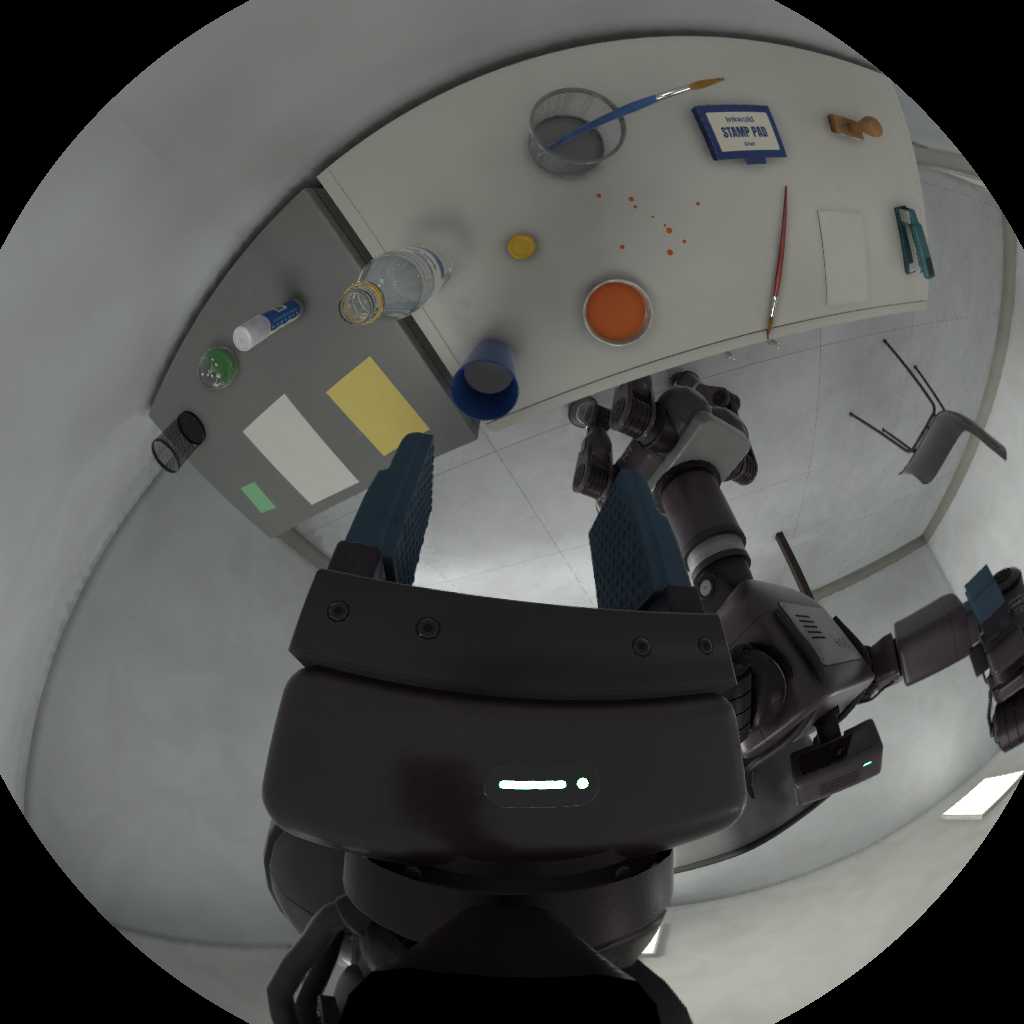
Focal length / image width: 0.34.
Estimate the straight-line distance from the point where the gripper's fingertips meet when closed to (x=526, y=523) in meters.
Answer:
1.72

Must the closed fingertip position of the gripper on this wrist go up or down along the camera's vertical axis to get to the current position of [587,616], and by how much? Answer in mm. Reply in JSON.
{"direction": "down", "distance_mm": 30}

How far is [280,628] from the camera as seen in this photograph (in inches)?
64.64

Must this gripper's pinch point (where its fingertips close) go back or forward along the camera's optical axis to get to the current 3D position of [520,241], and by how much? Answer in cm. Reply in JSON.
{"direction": "forward", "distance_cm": 17.0}

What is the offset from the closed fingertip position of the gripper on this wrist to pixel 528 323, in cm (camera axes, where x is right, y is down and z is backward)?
(1.7, -22.5, -25.5)

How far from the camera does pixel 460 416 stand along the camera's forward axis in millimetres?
488

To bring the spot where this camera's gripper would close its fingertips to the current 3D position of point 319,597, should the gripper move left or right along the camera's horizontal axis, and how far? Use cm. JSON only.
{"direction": "left", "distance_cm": 4.1}

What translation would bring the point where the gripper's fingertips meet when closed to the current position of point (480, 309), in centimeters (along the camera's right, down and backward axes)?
(-4.2, -23.9, -24.2)

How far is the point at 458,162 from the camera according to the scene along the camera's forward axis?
0.24 m

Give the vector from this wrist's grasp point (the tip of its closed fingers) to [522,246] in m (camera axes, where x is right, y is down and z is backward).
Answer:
(0.008, -0.285, -0.174)

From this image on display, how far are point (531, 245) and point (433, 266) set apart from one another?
127 mm

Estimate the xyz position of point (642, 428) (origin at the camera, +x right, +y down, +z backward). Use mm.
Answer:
(312, -200, -773)

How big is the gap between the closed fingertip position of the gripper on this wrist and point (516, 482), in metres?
1.52

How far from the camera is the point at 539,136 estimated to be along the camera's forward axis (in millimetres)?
210

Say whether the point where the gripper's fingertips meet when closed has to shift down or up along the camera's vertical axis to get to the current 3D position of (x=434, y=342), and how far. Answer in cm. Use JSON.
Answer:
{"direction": "up", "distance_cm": 21.1}

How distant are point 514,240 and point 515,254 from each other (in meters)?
0.02

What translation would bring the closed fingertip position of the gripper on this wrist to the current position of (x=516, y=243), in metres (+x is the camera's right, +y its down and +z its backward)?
(0.002, -0.287, -0.172)

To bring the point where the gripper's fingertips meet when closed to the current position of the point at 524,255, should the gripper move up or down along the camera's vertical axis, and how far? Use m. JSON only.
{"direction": "up", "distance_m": 0.277}

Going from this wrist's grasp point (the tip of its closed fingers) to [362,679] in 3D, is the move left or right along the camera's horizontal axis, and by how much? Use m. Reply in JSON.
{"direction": "left", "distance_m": 0.030}
